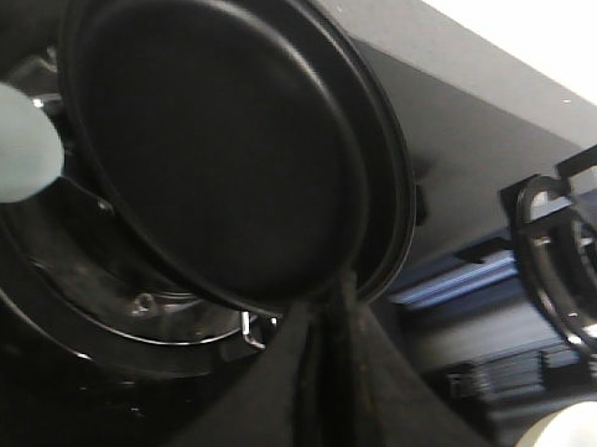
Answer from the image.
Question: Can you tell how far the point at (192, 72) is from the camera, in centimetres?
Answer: 27.0 cm

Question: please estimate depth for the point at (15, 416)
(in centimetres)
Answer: 23.0 cm

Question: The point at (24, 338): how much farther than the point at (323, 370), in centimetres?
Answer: 13.5 cm

